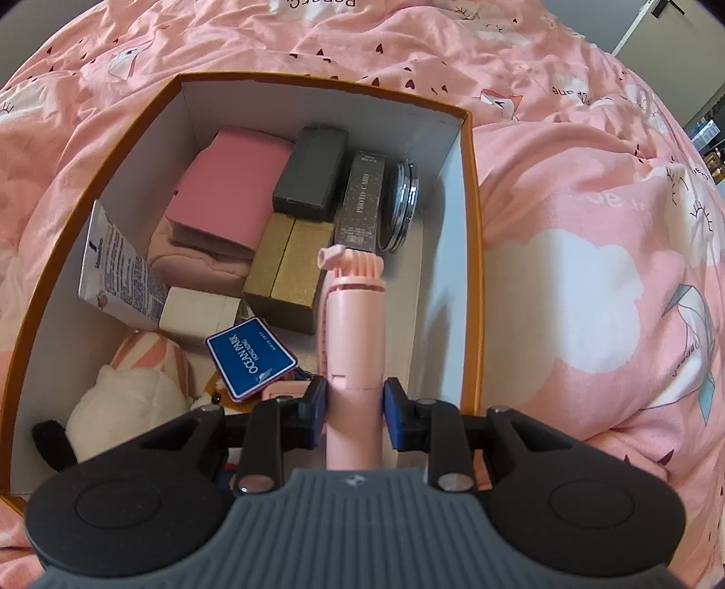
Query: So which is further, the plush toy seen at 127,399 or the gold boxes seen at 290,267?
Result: The gold boxes.
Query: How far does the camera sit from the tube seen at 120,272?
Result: 15.6 cm.
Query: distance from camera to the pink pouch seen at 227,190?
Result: 20.8 cm.
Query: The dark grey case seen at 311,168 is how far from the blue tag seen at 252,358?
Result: 12.4 cm.
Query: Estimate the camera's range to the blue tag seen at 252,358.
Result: 17.1 cm.
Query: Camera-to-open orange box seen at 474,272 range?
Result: 15.3 cm.
